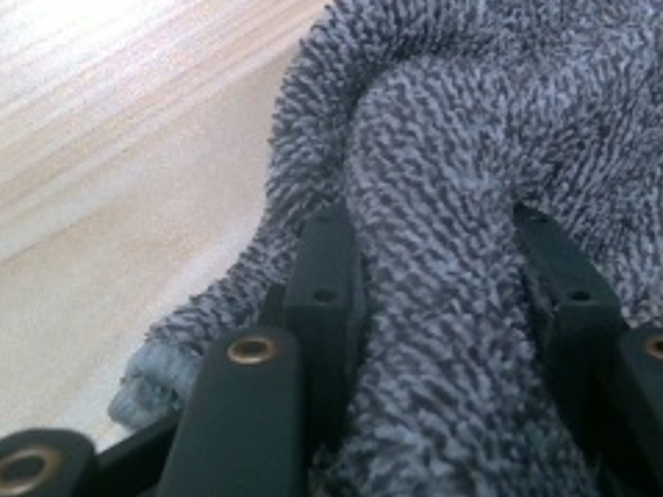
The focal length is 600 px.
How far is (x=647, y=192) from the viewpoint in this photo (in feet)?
0.343

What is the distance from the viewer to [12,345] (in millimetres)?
114

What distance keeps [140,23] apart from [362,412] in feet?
0.394

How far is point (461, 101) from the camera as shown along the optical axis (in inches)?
3.71

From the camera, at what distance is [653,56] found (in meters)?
0.102

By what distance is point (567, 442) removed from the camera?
0.072 meters

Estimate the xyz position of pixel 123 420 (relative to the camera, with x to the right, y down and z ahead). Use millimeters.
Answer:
(-31, 26, 94)

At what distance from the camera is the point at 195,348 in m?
0.093

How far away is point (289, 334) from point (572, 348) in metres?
0.034

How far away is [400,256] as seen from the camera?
0.082 metres

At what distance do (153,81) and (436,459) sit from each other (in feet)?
0.366

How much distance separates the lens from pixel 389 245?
84 mm

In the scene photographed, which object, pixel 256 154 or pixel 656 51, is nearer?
pixel 656 51

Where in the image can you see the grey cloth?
(617, 118)

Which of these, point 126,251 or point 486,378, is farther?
point 126,251

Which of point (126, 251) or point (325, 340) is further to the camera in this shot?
point (126, 251)

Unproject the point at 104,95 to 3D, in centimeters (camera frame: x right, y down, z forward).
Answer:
(-5.2, -3.5, 14.0)
